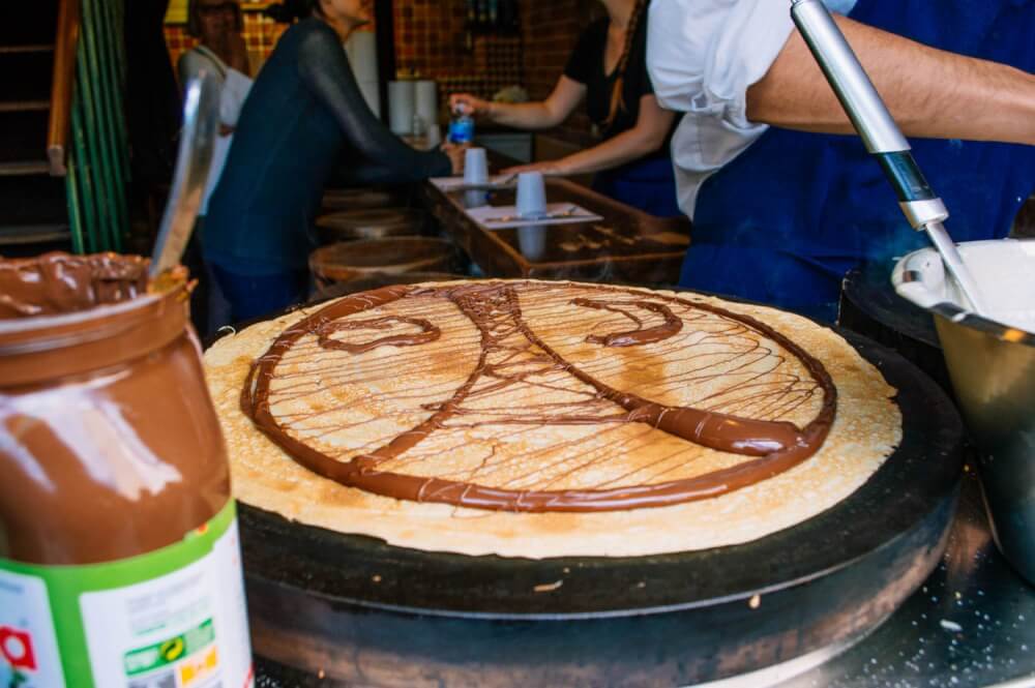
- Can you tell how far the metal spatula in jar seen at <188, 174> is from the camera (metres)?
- 0.501 metres.
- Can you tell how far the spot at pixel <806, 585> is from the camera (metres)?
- 0.599 metres.
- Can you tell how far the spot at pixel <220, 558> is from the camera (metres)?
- 0.506 metres.
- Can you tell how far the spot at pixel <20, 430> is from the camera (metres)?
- 0.476 metres.
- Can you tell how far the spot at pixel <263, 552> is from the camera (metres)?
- 0.618 metres.
